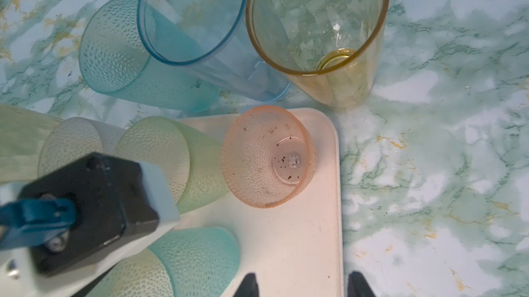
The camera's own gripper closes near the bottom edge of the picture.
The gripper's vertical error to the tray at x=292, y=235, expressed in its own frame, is 13 cm down.
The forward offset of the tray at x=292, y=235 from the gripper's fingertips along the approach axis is 14 cm.
